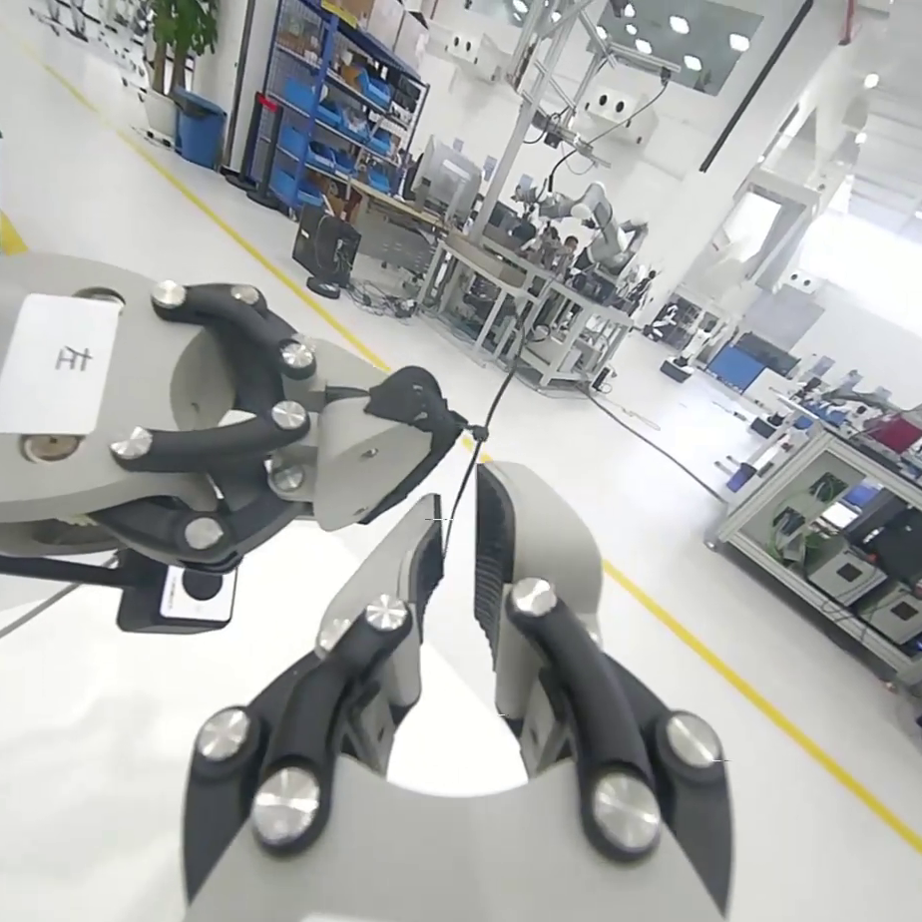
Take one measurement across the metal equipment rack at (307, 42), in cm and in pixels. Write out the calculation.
Physical size: about 141.4 cm
Opposite edges: (269, 98), (415, 124)
Size in the image = sqrt((415 - 269)^2 + (124 - 98)^2) = 148 px
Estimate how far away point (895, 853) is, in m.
1.48
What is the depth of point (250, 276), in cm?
289.6
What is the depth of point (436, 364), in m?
3.26
